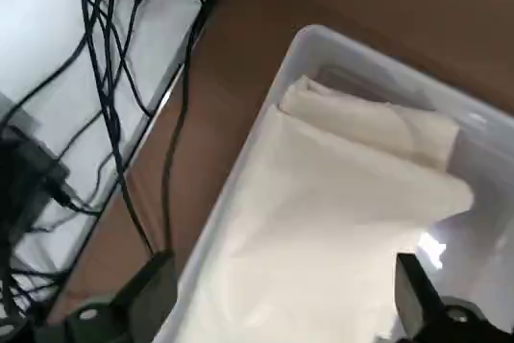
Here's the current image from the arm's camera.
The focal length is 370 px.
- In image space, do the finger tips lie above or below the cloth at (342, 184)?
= below
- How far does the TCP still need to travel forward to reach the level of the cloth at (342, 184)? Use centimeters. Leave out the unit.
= 11.7
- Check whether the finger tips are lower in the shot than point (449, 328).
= no
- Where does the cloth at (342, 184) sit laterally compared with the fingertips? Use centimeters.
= right: 3.1
